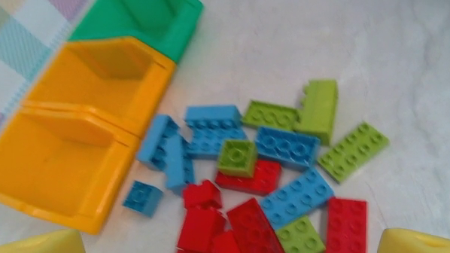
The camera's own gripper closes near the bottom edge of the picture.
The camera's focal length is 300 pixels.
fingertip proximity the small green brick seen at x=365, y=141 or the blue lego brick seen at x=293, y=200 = the blue lego brick
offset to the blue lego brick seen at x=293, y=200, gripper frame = 6.0 cm right, then 10.1 cm down, then 14.8 cm forward
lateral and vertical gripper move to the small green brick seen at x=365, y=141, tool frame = 13.3 cm right, then 6.0 cm down
